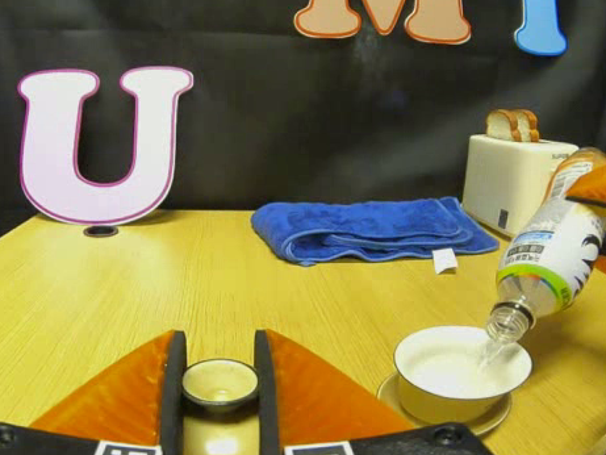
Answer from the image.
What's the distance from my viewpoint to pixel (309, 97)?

717 mm

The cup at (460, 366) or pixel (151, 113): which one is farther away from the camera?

pixel (151, 113)

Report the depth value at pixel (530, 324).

223 mm

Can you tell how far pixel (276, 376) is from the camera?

133 mm

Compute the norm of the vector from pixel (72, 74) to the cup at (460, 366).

742 mm

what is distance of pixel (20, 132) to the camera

617 mm

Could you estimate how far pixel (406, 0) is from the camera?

653 mm

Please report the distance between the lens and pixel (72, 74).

613 mm

